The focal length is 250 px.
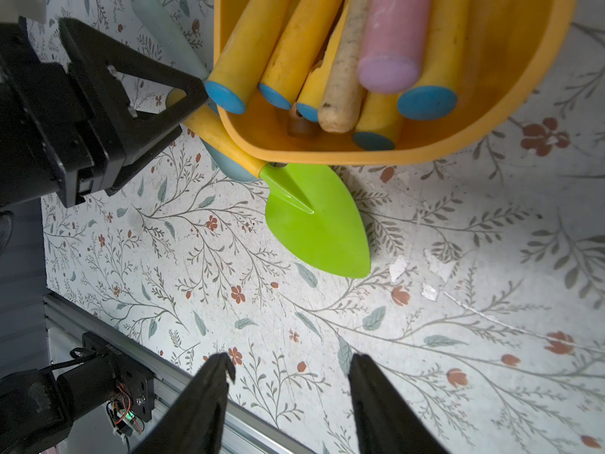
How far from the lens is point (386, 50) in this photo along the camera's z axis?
10.2 cm

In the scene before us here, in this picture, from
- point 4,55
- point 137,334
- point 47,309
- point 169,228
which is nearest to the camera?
point 4,55

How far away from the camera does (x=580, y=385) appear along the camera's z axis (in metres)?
0.146

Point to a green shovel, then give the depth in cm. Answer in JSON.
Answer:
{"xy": [317, 224], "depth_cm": 20.7}

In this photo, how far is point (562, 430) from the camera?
0.152m

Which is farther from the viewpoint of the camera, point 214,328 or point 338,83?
point 214,328

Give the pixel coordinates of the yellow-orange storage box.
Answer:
[371,156]

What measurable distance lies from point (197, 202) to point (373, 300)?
0.665ft

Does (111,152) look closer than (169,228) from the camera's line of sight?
Yes

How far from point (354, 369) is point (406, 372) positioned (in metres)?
0.121

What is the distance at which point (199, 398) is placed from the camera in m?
0.070

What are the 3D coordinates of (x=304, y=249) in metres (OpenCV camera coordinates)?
(0.001, 0.017, 0.211)

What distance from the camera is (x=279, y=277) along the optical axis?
234 millimetres

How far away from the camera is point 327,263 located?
7.97 inches

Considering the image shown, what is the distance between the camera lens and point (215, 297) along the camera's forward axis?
0.906ft

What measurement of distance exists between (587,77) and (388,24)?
112 mm

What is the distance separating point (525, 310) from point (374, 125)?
13.3 centimetres

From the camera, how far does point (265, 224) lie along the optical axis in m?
0.236

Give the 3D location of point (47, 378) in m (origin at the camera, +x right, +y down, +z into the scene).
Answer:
(-0.338, 0.188, 0.325)
